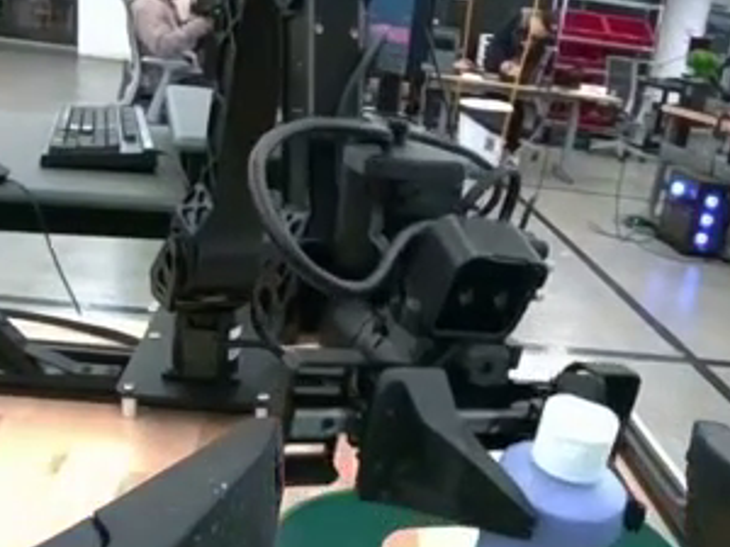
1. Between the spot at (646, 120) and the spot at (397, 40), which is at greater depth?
spot at (646, 120)
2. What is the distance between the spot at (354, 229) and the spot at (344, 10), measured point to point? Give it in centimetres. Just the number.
14
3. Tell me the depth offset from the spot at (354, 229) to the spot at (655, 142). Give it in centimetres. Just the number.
505
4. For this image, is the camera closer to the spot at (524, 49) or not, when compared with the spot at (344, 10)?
nope
